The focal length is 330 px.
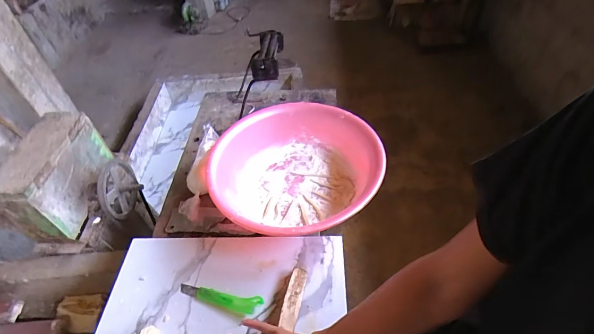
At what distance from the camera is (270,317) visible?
2.097 ft

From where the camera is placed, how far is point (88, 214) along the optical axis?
1075 millimetres

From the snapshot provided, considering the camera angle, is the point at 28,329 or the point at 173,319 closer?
the point at 173,319

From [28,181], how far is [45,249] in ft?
0.84

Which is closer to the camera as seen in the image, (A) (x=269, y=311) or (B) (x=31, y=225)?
(A) (x=269, y=311)

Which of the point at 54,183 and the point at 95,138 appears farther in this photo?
the point at 95,138

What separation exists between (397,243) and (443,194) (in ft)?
1.34

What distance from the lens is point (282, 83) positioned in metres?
2.69

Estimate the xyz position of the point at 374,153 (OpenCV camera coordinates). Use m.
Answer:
(0.207, -0.036, 0.874)

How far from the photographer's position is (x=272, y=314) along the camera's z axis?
0.64 metres

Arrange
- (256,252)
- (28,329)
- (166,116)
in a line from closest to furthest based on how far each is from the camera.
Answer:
1. (256,252)
2. (28,329)
3. (166,116)

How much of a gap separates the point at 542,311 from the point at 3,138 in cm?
220.0

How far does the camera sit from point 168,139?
97.05 inches

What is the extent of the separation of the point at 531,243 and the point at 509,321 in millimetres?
98

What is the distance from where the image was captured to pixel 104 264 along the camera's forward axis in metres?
1.01

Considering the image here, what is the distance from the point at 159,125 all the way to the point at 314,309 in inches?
84.42

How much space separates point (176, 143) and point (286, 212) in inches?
71.43

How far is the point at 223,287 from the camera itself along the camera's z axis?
693 millimetres

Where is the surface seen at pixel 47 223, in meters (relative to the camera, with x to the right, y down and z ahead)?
(-0.707, 0.159, 0.926)

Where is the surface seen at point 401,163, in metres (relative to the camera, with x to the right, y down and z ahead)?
(0.643, -0.025, 2.014)

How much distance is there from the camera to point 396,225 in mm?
1775

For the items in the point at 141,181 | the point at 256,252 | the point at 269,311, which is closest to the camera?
the point at 269,311

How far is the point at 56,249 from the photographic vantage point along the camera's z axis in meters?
1.00
